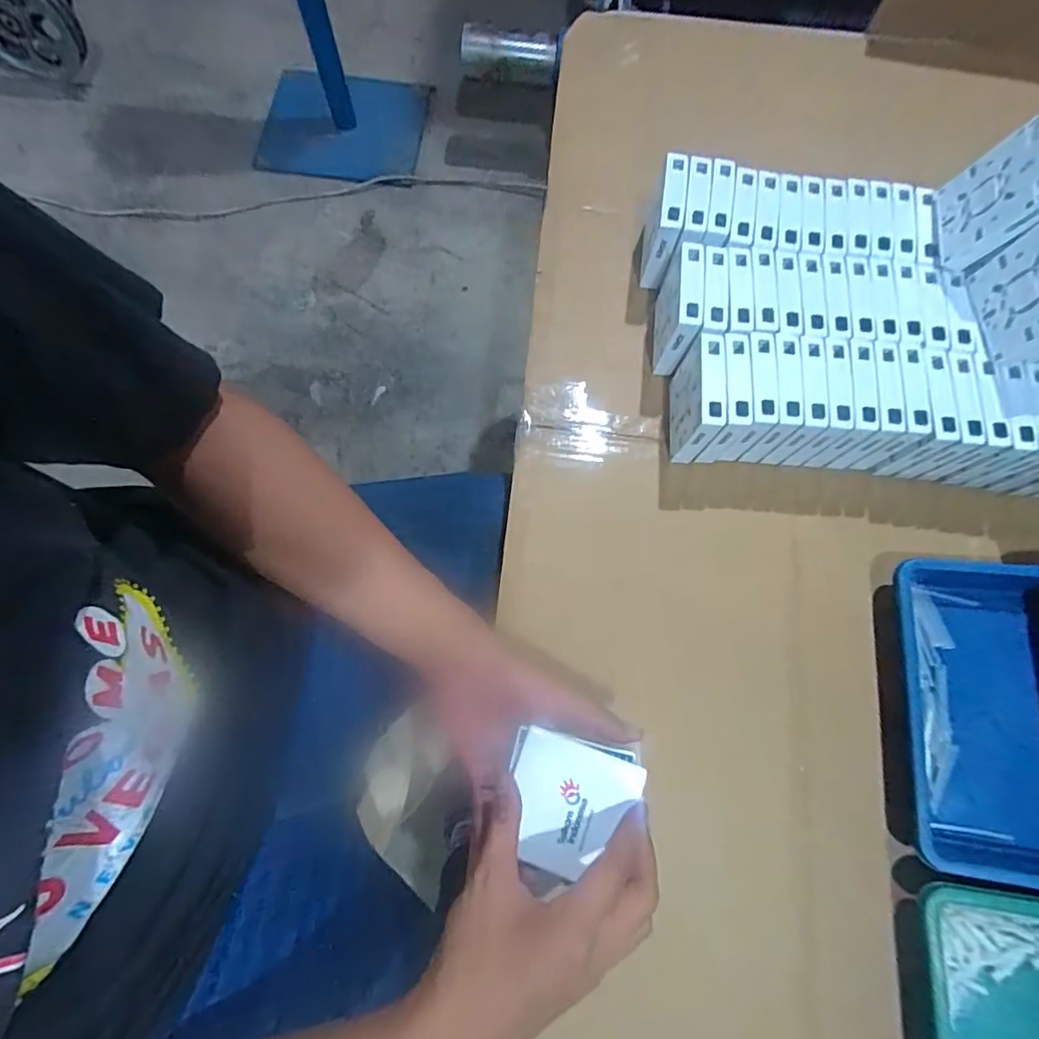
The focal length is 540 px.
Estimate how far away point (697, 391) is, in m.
0.48
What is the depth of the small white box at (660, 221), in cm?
54.9
